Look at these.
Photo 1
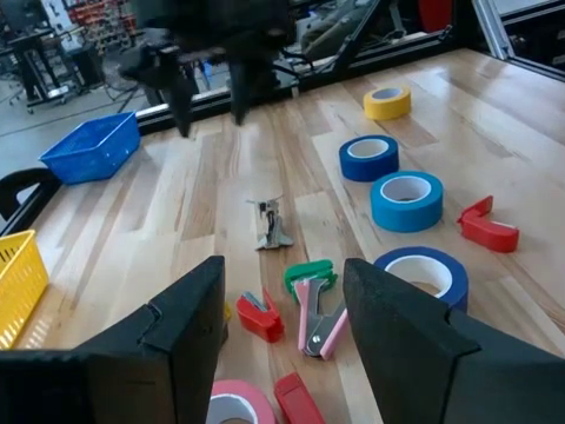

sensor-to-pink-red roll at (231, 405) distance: 21.4cm
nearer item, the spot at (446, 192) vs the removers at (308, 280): The removers at (308, 280)
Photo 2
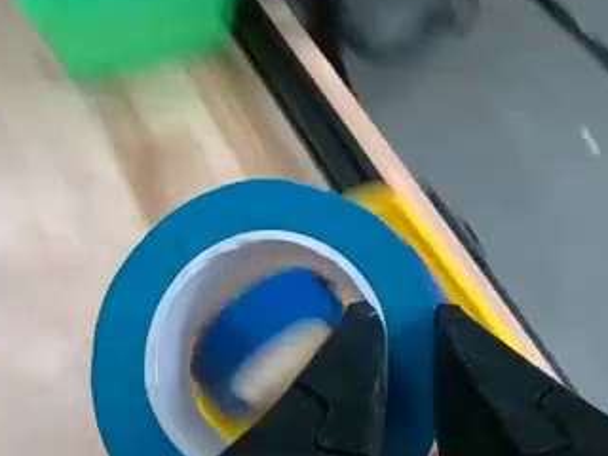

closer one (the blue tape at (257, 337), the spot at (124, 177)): The blue tape at (257, 337)
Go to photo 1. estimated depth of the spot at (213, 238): 39.0cm
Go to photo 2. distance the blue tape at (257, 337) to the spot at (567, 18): 202.7cm
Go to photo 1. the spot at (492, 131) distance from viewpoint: 44.4cm
